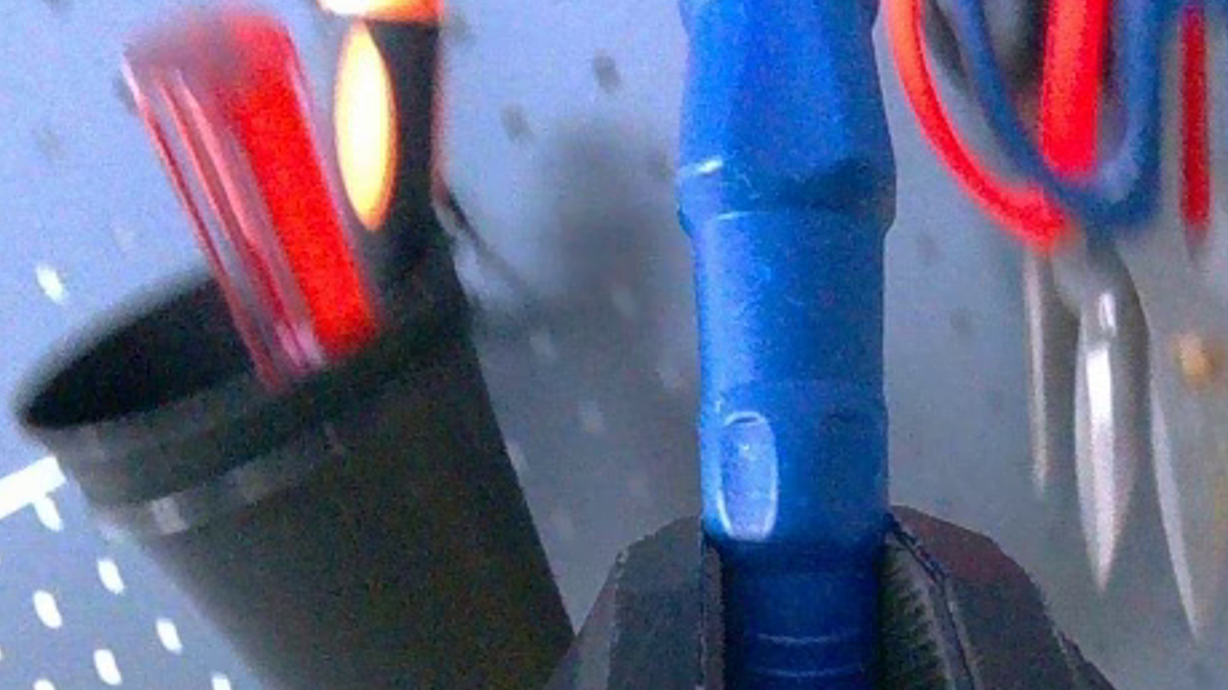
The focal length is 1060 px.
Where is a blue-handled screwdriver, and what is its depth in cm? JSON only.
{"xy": [782, 349], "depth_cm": 9.0}
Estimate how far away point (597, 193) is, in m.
0.260
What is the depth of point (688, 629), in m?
0.077
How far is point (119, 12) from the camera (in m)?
0.240
